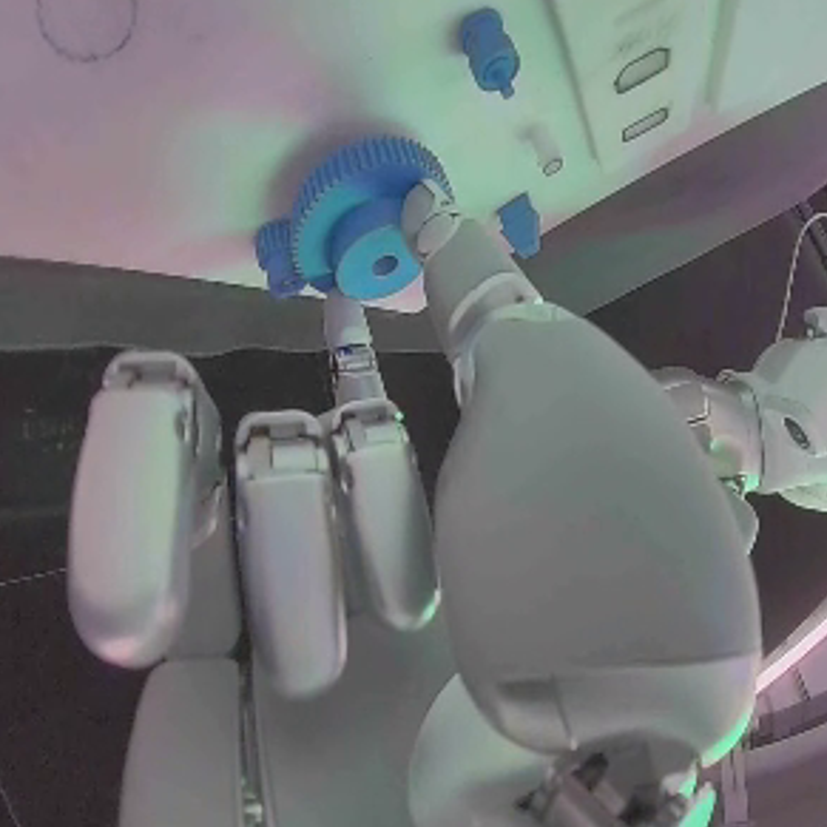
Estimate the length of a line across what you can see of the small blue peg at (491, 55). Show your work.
Actual size ~ 2.3 cm
Opposite edges: (474, 12), (508, 97)
Size in the image = sqrt((508 - 474)**2 + (97 - 12)**2) = 92 px
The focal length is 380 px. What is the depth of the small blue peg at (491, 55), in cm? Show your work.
Depth = focal length * actual size / size in the image = 380 * 2.3 / 92 = 9.5 cm
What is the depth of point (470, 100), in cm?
12.2
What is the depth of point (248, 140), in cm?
10.0
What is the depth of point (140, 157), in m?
0.08
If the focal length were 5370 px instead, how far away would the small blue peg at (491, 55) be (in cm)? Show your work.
Depth = focal length * actual size / size in the image = 5370 * 2.3 / 92 = 134.2 cm
